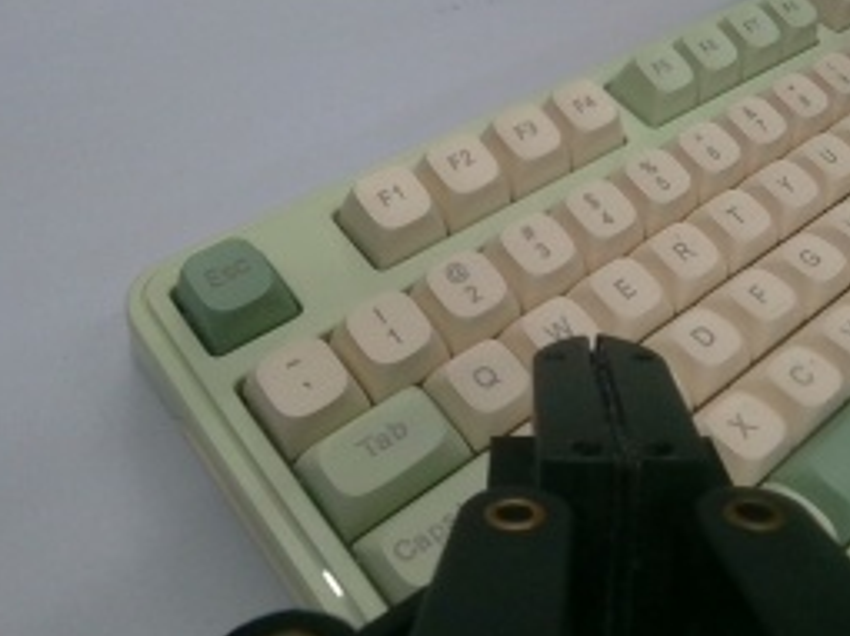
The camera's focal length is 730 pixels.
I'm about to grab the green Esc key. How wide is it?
1.9 centimetres
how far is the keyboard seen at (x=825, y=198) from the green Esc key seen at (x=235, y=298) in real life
14.3 centimetres
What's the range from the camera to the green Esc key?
13.8 centimetres
